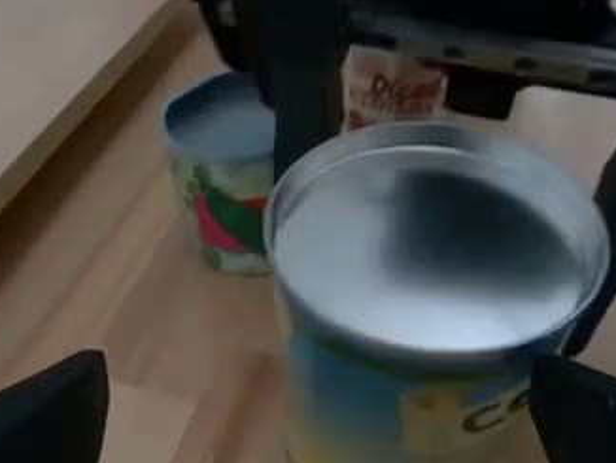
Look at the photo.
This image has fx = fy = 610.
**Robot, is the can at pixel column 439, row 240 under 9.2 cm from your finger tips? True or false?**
True.

